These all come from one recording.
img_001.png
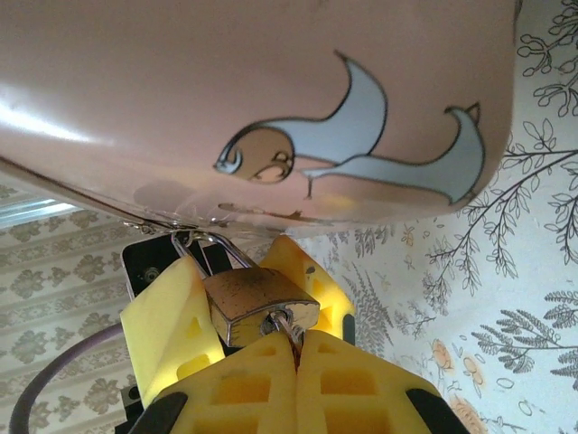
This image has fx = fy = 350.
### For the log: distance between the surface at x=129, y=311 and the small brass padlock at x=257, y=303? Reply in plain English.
About 4.6 cm, straight-line.

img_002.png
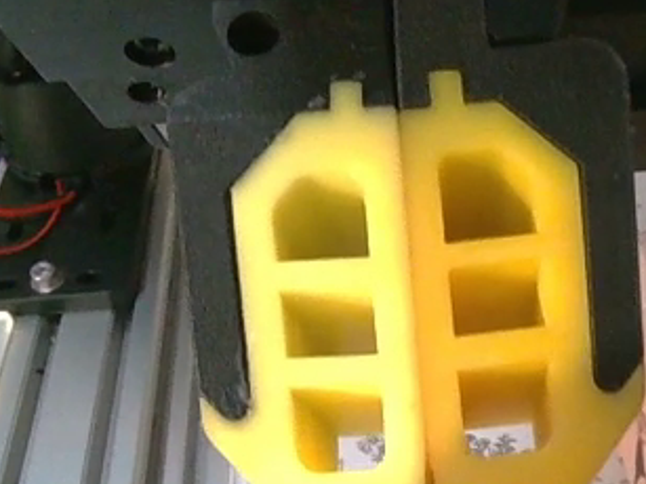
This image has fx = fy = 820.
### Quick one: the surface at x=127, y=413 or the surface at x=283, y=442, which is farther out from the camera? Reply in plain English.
It would be the surface at x=127, y=413.

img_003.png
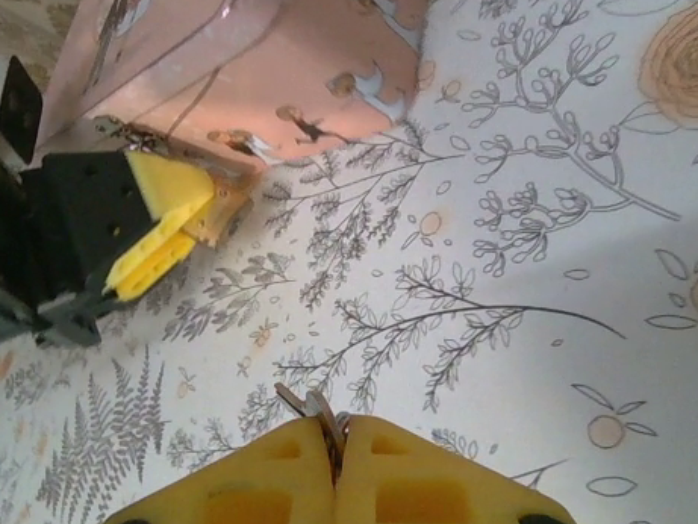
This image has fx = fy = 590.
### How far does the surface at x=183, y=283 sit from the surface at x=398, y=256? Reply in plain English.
It's about 15.8 cm.

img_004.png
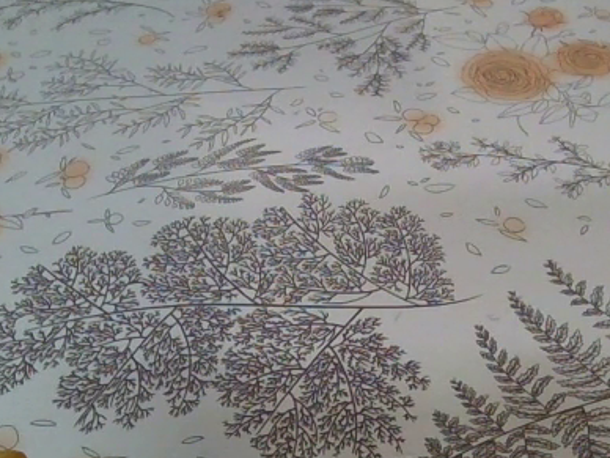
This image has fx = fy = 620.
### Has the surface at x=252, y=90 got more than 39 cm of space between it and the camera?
no

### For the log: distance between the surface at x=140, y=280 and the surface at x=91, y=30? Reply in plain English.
Best guess: 17.8 cm.

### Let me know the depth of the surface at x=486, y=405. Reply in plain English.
About 17.5 cm.

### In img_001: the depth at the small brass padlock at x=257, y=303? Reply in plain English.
Its depth is about 9.7 cm.

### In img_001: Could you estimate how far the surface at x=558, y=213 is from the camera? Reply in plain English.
Close to 11.2 cm.

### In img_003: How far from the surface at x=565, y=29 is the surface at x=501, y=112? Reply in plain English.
It comes to 3.4 cm.

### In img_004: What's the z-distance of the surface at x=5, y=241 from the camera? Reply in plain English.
It's 23.4 cm away.

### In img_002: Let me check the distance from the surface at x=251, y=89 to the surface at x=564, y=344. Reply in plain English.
4.5 cm or so.

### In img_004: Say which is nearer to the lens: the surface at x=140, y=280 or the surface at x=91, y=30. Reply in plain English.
The surface at x=140, y=280 is closer to the camera.

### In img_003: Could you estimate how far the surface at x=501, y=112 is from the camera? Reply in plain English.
Its depth is about 20.3 cm.

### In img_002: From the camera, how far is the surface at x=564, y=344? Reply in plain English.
It's roughly 8.9 cm from the lens.

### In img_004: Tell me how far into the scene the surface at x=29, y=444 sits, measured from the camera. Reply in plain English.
Looks like 17.9 cm.

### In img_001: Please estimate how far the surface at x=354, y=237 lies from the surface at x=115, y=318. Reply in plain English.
~70.1 cm

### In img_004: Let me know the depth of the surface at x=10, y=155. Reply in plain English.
Somewhere near 26.8 cm.

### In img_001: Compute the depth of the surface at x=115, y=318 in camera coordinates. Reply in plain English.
That's 78.7 cm.

